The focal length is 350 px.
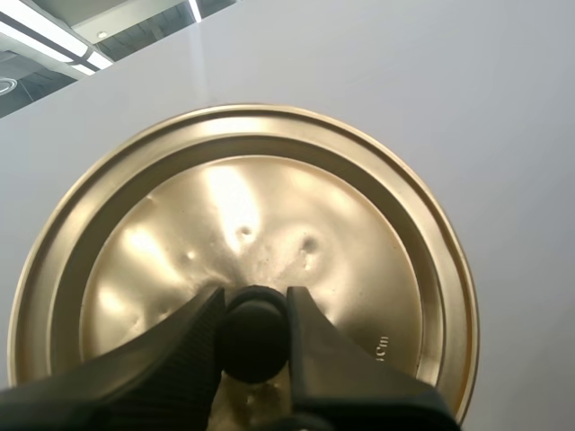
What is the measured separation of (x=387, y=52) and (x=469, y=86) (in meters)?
0.104

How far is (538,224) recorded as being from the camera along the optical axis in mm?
399

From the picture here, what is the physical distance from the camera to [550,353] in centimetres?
43.7

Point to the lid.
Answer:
[270, 206]

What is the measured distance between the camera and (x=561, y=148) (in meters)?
0.399

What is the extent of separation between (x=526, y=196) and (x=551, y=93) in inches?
5.03

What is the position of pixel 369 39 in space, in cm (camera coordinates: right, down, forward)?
(9.1, -21.2, 41.8)

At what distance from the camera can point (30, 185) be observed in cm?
38.2

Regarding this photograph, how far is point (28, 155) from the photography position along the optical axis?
1.263 ft

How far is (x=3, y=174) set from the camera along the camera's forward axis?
0.383 metres

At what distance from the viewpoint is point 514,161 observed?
39.6cm

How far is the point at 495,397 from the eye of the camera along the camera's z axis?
1.444 feet

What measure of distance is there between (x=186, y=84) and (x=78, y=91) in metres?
0.124

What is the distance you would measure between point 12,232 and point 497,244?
0.541m

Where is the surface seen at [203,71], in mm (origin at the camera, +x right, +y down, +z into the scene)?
(-106, -168, 407)

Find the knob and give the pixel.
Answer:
(254,345)
